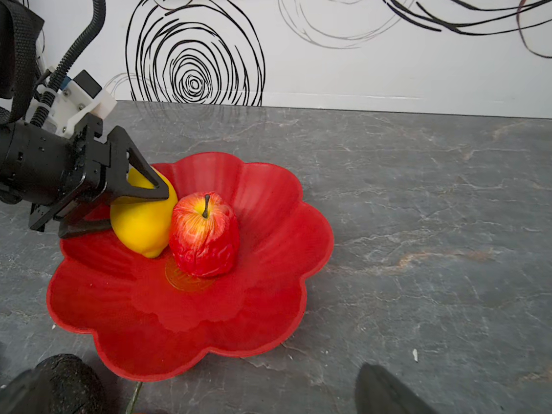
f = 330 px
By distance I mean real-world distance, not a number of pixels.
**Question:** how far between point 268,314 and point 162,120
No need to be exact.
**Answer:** 44 cm

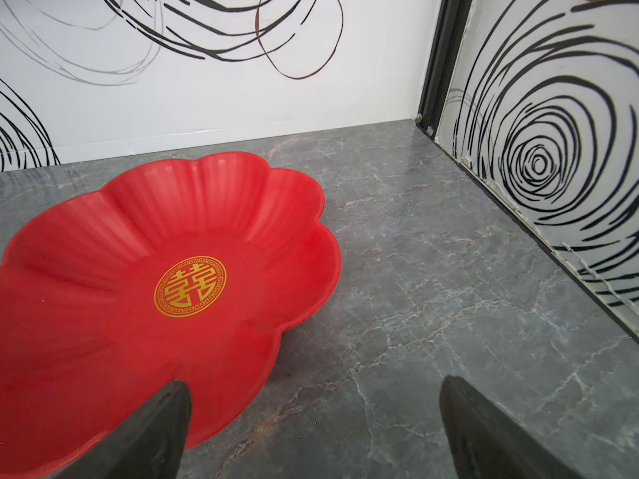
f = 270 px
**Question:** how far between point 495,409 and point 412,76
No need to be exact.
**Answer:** 48 cm

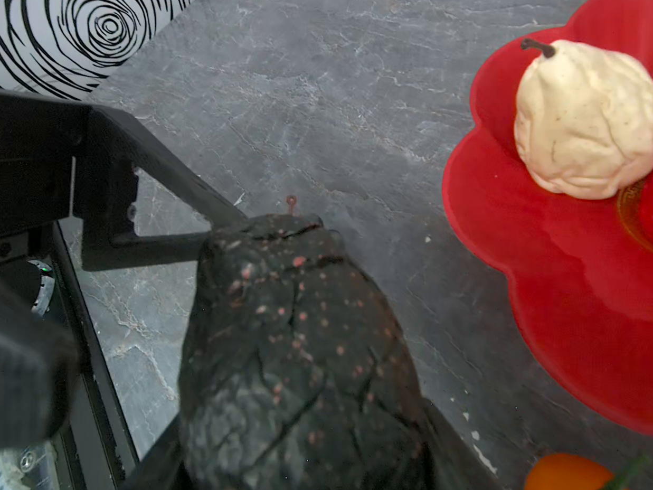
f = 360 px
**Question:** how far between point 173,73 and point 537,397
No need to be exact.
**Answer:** 47 cm

